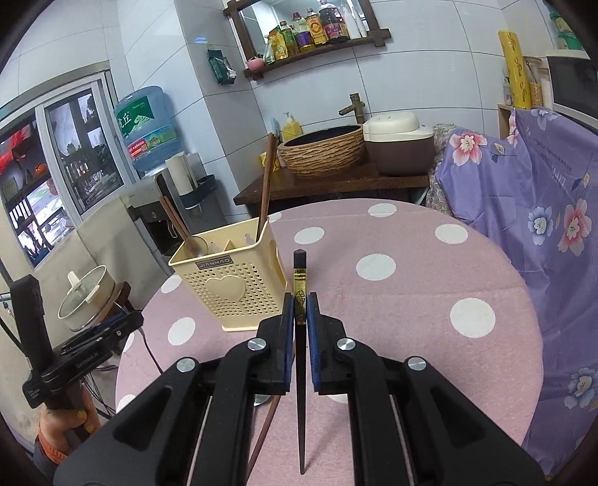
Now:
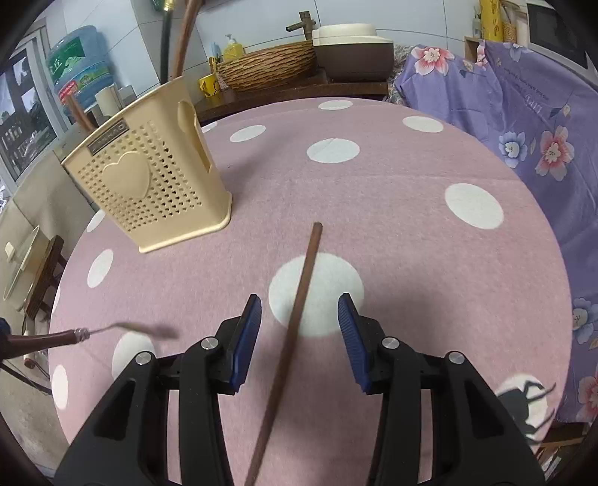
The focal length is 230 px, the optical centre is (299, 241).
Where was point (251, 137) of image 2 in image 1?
[312, 241]
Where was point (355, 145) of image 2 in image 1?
[393, 262]
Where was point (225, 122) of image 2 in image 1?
[288, 216]
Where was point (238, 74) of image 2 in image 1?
[298, 161]
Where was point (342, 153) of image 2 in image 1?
[382, 270]
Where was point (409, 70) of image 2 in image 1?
[447, 161]
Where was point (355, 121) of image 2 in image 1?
[396, 233]
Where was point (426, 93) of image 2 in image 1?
[462, 184]
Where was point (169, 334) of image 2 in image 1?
hidden
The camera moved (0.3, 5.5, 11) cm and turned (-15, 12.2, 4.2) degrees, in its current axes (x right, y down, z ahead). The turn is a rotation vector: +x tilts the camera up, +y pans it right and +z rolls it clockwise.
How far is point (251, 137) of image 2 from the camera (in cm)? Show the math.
Same point in image 1: (312, 241)
Lens distortion: too large to triangulate
Estimated depth ≈ 36.9 cm
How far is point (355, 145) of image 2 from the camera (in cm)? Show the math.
Same point in image 1: (393, 262)
Lens distortion: too large to triangulate
Estimated depth ≈ 28.2 cm
